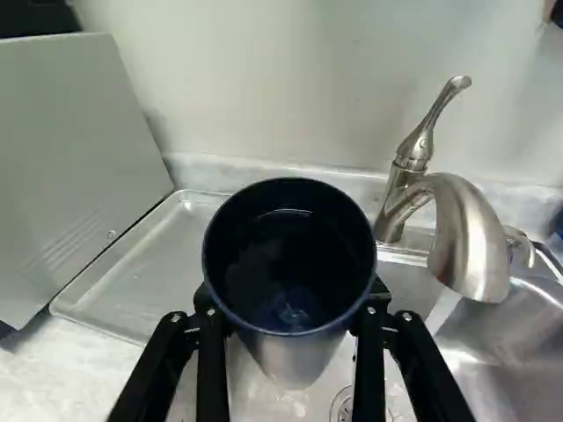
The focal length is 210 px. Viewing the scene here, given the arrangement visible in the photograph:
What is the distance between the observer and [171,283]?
13.36 inches

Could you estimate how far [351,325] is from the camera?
0.13 metres

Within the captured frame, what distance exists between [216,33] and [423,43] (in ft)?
1.07

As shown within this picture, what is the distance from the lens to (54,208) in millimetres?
278

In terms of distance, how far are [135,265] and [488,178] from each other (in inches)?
26.84

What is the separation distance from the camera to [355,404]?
0.08m

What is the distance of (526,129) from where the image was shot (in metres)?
0.34

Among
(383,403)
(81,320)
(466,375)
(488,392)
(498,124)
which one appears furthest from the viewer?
(466,375)

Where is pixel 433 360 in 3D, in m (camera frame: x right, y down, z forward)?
(0.066, 0.065, 0.096)

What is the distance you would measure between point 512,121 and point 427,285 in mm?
310

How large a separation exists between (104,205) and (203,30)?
0.34m

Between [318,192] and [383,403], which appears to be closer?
[383,403]

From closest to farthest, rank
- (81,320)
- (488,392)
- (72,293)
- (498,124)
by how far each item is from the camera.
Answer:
1. (81,320)
2. (72,293)
3. (498,124)
4. (488,392)

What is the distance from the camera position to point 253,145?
463mm

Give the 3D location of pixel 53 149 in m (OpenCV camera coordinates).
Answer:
(-0.311, -0.093, 0.267)

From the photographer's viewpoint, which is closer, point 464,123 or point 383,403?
point 383,403

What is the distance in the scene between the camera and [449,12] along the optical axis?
27.3cm

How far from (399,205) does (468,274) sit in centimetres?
17.8

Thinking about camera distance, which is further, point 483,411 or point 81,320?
point 483,411

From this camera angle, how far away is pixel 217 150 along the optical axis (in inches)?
19.29

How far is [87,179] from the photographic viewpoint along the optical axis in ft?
1.03

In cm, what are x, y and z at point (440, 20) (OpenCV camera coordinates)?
(20.9, -27.9, 28.1)

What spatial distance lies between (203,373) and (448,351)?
545 millimetres
